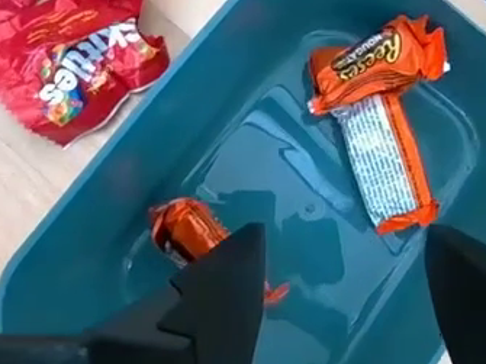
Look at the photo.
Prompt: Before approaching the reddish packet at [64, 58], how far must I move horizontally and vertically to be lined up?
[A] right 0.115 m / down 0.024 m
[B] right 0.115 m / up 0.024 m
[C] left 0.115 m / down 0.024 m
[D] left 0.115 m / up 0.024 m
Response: D

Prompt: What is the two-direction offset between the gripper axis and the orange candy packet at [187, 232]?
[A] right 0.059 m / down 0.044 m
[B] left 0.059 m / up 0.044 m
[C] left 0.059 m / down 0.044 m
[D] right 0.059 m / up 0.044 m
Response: C

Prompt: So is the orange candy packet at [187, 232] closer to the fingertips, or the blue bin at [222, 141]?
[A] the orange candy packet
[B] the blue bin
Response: A

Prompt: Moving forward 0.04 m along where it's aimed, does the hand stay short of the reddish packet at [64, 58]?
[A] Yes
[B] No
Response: A

